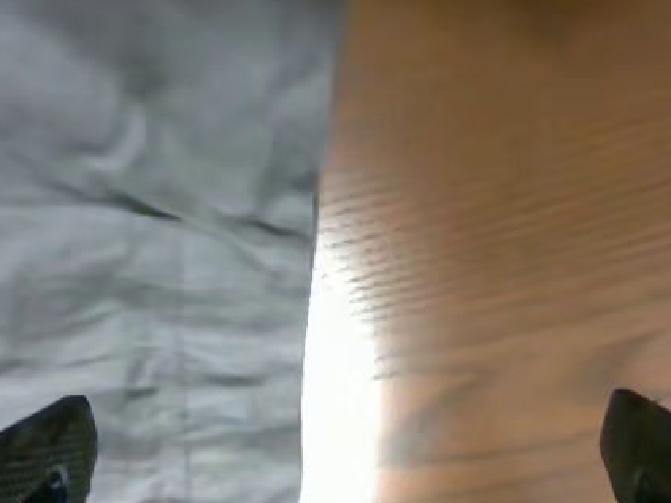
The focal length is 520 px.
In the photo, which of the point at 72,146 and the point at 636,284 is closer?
the point at 72,146

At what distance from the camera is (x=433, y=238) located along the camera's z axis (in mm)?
186

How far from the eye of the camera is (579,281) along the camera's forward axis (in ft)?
0.650

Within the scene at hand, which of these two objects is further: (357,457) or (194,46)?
(357,457)

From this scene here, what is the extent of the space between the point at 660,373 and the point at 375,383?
126mm

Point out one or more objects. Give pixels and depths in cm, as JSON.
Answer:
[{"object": "grey cloth", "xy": [80, 202], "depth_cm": 17.1}]

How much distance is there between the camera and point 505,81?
16.4 centimetres

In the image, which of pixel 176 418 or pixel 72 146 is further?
pixel 176 418

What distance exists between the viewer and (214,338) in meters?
0.197

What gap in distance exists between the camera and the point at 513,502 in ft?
0.814

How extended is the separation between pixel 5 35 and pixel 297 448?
18.3cm

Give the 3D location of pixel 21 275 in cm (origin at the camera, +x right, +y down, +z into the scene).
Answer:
(-11.0, 0.8, 18.0)

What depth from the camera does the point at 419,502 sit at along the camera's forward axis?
0.243 meters

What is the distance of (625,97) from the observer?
0.169 m

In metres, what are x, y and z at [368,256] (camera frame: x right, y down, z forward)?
(0.012, 0.002, 0.187)

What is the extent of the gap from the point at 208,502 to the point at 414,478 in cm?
9.4

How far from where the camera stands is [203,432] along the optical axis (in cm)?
21.5

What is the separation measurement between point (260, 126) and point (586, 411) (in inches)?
7.34
